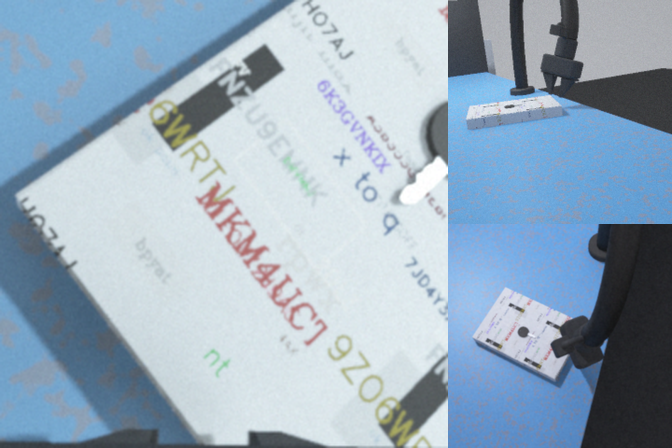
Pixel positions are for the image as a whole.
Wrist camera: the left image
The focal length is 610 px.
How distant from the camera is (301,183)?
18.2cm

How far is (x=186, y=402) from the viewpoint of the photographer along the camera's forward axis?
0.544 feet

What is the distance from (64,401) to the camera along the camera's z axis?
0.592 feet

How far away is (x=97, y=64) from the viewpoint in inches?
7.56

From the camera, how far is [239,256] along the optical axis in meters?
0.17

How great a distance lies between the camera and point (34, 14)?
188 mm

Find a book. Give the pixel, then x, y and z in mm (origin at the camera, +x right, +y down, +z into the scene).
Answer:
[317, 154], at (28, -21, 184)

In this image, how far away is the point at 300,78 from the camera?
185 mm

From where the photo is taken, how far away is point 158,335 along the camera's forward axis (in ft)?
0.54
